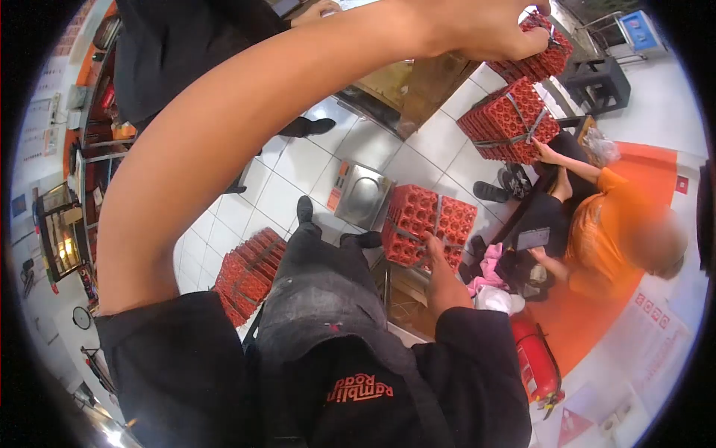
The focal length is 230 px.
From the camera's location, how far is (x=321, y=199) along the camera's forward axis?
1.380m

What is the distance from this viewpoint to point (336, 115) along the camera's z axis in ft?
4.229

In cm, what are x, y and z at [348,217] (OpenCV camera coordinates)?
(-9.1, -0.3, 133.9)

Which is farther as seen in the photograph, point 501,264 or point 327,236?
point 327,236

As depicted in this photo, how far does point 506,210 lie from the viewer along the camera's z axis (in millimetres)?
1265

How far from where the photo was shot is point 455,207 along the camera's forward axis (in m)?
0.804

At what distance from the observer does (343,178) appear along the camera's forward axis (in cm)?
129.4

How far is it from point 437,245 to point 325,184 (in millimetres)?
876

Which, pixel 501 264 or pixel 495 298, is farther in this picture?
pixel 501 264

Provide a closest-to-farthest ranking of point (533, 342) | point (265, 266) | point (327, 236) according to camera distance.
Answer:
1. point (533, 342)
2. point (265, 266)
3. point (327, 236)

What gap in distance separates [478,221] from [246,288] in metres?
1.435

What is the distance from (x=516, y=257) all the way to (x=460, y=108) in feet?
2.909

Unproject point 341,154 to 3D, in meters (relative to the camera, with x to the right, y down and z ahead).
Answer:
(-0.136, -0.382, 1.330)

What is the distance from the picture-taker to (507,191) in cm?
121.9

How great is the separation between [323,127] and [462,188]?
0.913m

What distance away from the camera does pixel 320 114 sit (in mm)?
1253

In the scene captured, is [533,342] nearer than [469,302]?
No

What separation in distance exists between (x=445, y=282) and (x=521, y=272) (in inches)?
23.92

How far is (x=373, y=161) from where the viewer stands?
4.299 feet

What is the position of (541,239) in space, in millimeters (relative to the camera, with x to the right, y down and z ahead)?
(697, 85, 705)

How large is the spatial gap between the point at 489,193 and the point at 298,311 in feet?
4.185

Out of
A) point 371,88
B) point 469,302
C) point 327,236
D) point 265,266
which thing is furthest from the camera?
point 327,236

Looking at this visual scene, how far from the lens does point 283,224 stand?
1472 millimetres
